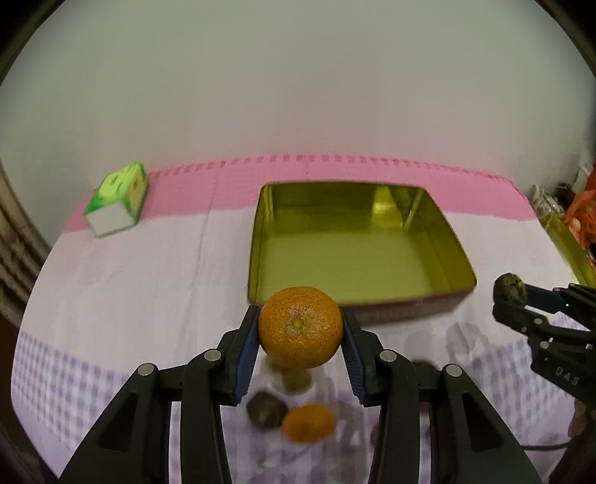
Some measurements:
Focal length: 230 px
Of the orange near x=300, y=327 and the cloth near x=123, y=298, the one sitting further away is the cloth.
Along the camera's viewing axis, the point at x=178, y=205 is 34.3 centimetres out.
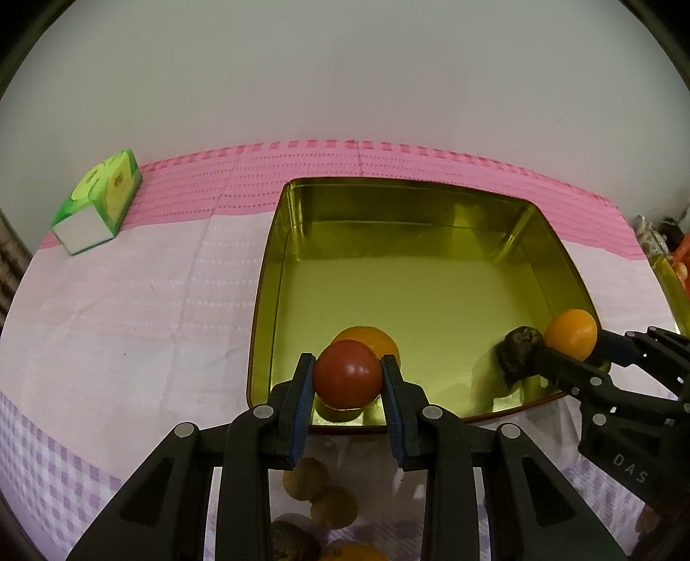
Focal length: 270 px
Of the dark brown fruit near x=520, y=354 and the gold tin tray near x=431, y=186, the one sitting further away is the gold tin tray.
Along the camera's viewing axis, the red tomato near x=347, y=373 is 10.1 centimetres out.
